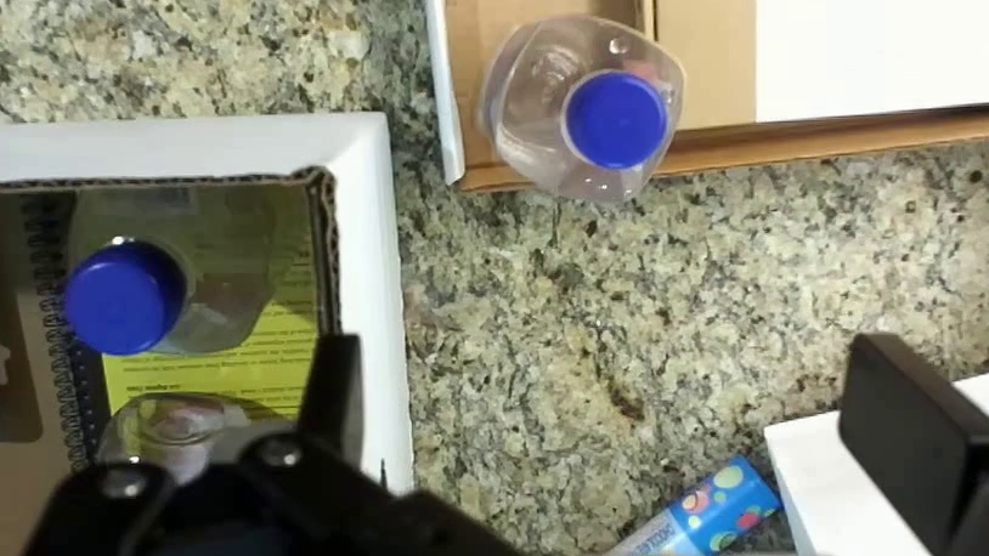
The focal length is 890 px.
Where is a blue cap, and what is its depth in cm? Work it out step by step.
Location: (617, 114)
Edges: (565, 120), (667, 120)
Size in pixels = 667 − 565 = 102 px
Actual size ≈ 3.2 cm
Depth = focal length × actual size / size in pixels = 890 × 3.2 / 102 = 27.9 cm
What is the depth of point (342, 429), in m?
0.126
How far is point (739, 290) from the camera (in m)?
0.488
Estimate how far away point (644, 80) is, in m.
0.280
